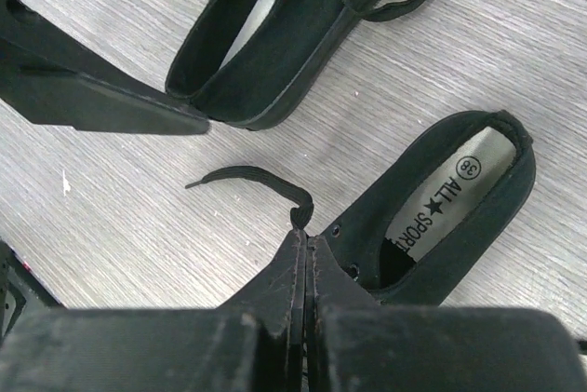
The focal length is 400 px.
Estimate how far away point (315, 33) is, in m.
0.232
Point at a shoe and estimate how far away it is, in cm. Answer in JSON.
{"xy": [412, 235], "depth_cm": 23.2}
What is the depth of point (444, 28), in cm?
23.8
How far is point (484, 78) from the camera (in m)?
0.231
